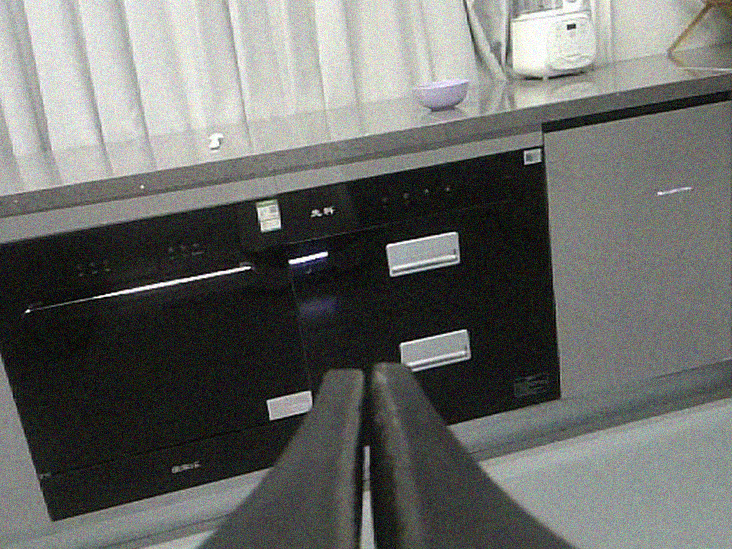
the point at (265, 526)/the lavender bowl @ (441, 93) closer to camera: the point at (265, 526)
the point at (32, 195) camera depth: 1.34 m
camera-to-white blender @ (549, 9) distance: 1.97 m
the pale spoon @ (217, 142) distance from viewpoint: 1.59 m
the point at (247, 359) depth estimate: 1.55 m
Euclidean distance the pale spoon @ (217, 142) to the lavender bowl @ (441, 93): 0.52 m
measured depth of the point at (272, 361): 1.56 m
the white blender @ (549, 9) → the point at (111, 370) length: 1.48 m
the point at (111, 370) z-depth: 1.48 m
